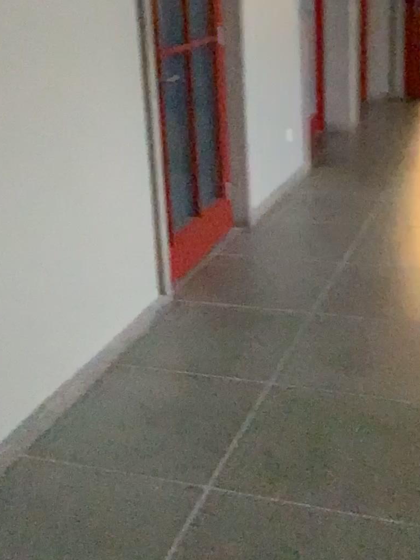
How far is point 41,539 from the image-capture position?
2.38 metres

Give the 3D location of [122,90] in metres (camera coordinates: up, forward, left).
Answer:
(0.76, 3.44, 0.35)

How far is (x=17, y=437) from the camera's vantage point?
9.31 ft

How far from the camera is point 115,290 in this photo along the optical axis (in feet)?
11.5

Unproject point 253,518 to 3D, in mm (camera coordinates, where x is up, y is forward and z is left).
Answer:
(-650, 2427, -117)

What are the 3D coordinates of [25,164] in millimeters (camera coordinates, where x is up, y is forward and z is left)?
(376, 2773, 602)

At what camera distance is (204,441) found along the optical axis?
282 cm

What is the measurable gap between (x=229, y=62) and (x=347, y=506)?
2.88m

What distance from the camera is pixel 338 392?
3.09 m

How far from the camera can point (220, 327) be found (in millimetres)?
3674

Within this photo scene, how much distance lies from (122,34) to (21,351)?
1.36m

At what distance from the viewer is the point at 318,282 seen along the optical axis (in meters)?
4.12

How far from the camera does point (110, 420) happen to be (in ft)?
9.73

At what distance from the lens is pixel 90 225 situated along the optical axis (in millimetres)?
3251
